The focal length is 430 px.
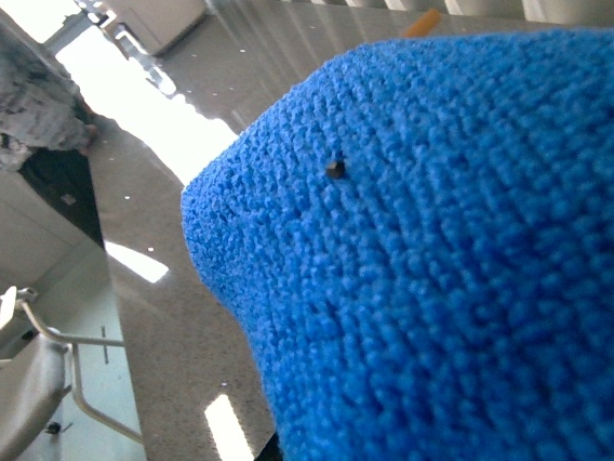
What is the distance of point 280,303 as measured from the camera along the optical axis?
2.78 inches

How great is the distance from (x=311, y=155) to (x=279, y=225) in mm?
13

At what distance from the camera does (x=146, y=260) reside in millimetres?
671

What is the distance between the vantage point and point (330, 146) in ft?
0.241

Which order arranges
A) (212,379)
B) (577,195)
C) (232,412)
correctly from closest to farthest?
(577,195), (232,412), (212,379)

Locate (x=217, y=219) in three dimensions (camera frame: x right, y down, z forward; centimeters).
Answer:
(-1.8, -0.2, 8.6)

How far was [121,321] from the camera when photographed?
0.598 metres

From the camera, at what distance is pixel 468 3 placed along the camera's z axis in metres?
0.610

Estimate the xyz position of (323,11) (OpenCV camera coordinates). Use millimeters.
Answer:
(36, -477, 930)

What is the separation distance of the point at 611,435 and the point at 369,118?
0.055 m

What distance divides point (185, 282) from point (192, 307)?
54mm

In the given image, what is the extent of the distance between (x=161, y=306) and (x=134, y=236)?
22.1 cm

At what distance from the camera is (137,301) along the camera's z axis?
610 mm

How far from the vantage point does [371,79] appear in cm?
7.9

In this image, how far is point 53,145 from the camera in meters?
1.074

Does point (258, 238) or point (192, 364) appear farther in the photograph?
point (192, 364)

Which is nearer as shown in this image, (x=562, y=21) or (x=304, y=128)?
(x=304, y=128)

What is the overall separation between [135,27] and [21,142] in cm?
48.7

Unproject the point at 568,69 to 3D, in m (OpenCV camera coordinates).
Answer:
(0.040, -0.024, 0.064)

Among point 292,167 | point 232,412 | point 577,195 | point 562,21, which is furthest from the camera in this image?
point 562,21

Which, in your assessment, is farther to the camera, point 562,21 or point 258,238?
point 562,21

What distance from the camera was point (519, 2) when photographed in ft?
1.785

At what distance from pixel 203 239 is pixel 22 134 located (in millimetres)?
1147
